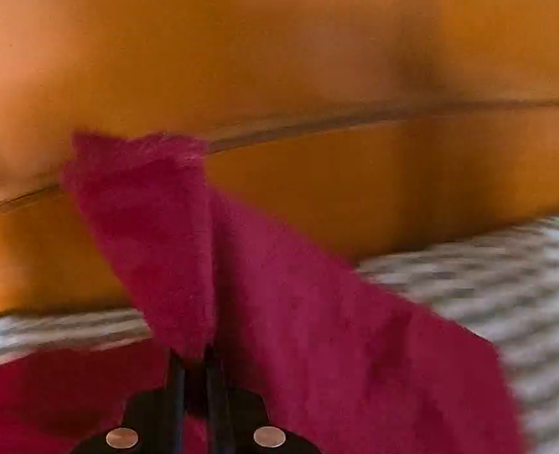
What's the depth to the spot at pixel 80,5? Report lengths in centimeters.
Its depth is about 23.4 centimeters.

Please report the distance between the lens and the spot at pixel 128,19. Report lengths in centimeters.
Its depth is about 24.8 centimeters.

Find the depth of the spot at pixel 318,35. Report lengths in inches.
Roughly 11.0 inches.

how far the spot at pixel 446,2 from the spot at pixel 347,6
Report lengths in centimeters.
Somewhere around 8.6 centimeters.

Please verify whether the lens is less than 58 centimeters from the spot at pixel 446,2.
yep

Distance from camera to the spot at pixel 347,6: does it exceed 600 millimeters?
nope

